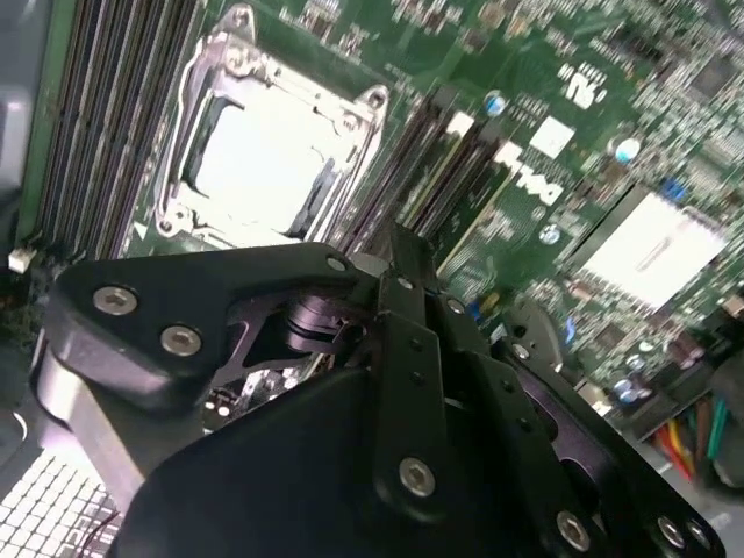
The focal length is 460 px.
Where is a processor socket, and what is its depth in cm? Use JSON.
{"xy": [272, 151], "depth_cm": 18.1}
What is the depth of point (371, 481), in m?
0.062
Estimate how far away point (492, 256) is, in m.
0.206
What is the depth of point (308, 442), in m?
0.070
